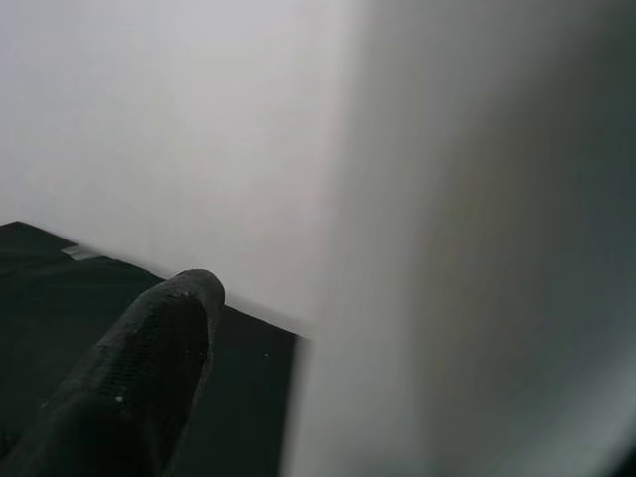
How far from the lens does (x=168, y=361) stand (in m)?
0.07

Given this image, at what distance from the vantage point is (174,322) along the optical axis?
77 millimetres

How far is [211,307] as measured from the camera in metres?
0.09

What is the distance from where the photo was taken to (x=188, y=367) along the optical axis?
0.07 m

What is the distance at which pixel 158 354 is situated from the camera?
0.224ft

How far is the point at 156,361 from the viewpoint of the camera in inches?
2.64

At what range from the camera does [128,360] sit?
0.07 meters
